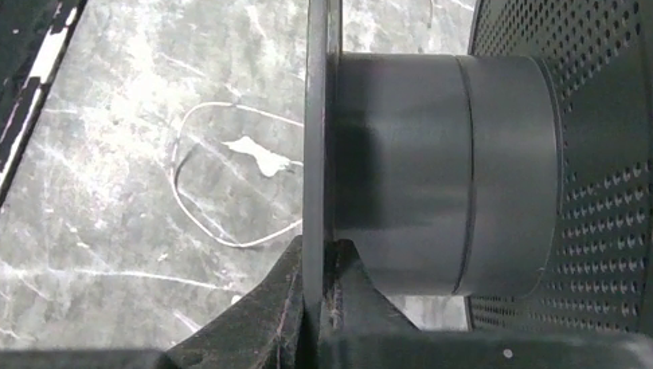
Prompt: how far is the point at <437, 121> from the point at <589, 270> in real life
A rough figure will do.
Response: 55 mm

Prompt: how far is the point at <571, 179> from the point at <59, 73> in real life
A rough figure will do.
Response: 293 mm

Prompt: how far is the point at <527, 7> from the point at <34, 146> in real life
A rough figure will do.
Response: 272 mm

